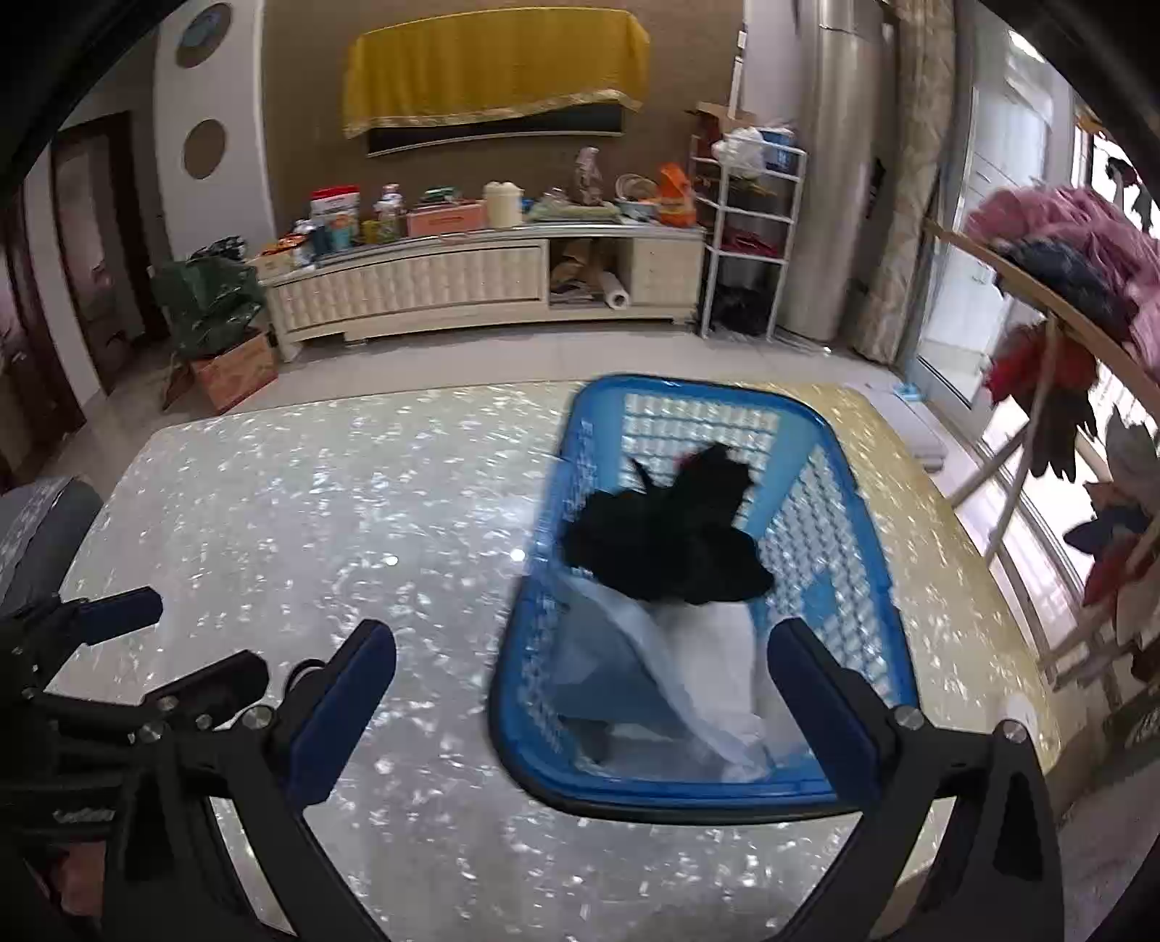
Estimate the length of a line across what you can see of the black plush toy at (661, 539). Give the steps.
Real span ≈ 6.3 cm
Edges: (646, 470), (675, 601)
Apparent span = sqrt((675 - 646)^2 + (601 - 470)^2) = 134 px
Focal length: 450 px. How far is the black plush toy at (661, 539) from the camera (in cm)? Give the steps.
Depth = focal length * real span / apparent span = 450 * 6.3 / 134 = 21.2 cm
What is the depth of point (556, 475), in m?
0.234
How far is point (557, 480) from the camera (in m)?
0.232
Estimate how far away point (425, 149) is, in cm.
130.8
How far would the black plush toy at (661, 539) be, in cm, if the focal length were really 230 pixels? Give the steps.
Depth = focal length * real span / apparent span = 230 * 6.3 / 134 = 10.8 cm
